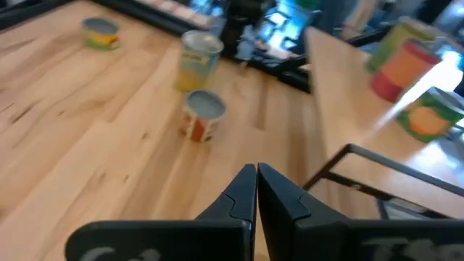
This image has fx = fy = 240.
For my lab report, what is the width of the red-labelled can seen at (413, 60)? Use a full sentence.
A gripper closing on the red-labelled can seen at (413, 60) needs an opening of about 5.1 cm.
